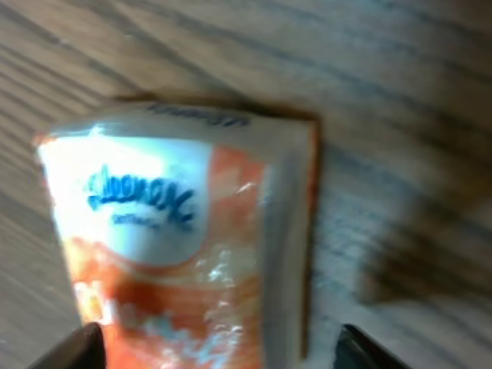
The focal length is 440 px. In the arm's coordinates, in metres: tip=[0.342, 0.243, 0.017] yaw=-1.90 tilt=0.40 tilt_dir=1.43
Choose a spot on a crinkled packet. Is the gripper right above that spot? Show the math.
Crinkled packet: pixel (181, 181)
Spot straight below the gripper: (216, 348)
Error right in the picture ≈ -0.006 m
Error up in the picture ≈ 0.040 m
Picture right, in the arm's axes = (cos(yaw), sin(yaw)) = (cos(-1.90), sin(-1.90)) = (-0.323, -0.946)
Picture up, in the arm's axes = (-sin(yaw), cos(yaw)) = (0.946, -0.323)
Move = error right · picture right + error up · picture up = -0.006 · (-0.323, -0.946) + 0.040 · (0.946, -0.323) = (0.040, -0.007) m
New position = tip + move = (0.342, 0.243) + (0.040, -0.007) = (0.382, 0.236) m
Length of the move = √(0.040² + (-0.007)²) = 0.041 m
Lined up (within 0.02 m)? 0.041 ≥ 0.02, so no
